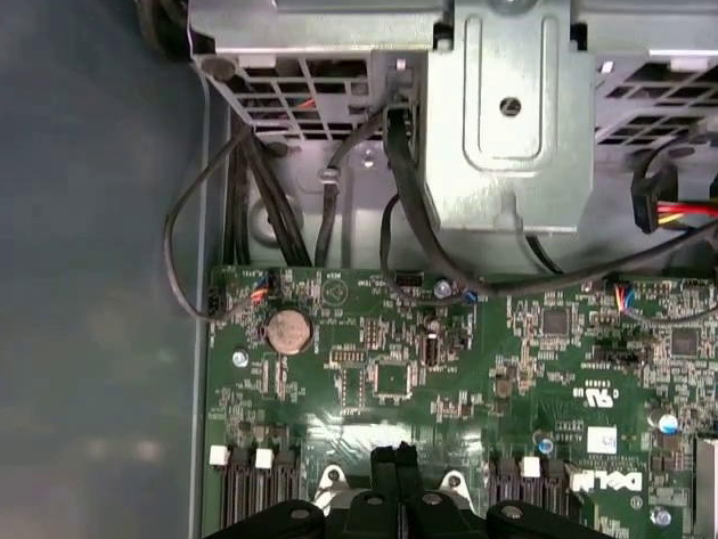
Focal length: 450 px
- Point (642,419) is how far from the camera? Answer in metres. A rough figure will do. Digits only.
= 0.20
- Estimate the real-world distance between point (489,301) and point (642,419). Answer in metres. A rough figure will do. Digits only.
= 0.09
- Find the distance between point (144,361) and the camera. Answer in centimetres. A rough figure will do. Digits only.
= 16
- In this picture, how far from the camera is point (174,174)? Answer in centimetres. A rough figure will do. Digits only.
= 18
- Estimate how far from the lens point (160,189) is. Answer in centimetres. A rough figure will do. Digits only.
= 17
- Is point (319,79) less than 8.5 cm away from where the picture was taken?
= No.
